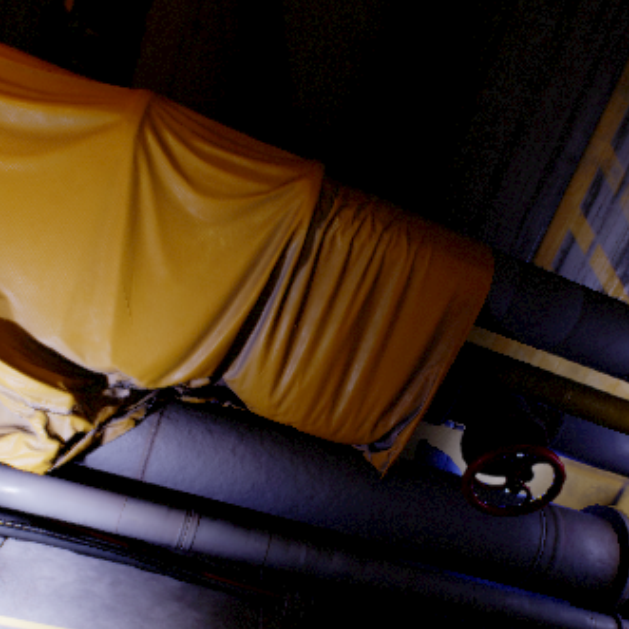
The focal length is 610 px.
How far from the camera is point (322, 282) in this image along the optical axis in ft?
12.4

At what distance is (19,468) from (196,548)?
43.5 inches

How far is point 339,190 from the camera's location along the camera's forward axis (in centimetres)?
375

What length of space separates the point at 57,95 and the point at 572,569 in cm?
457

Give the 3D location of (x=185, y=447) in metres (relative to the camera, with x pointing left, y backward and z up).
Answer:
(0.84, -3.95, -0.89)

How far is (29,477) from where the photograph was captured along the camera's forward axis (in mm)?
3544

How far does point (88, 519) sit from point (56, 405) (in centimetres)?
70

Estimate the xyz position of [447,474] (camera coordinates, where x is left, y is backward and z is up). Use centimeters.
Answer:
(-103, -450, -124)

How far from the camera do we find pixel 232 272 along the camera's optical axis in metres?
3.69

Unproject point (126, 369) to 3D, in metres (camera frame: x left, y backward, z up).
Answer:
(1.11, -3.72, -0.36)

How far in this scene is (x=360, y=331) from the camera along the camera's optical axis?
12.8 ft

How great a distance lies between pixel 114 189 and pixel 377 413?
204cm

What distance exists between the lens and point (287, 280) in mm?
3708

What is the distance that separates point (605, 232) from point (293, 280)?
9.46ft

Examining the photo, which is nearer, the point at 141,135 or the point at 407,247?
the point at 141,135

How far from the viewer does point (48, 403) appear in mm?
3535

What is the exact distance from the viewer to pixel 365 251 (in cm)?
374

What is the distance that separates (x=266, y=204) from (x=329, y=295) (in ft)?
2.06

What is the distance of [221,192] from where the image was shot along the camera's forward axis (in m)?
3.62
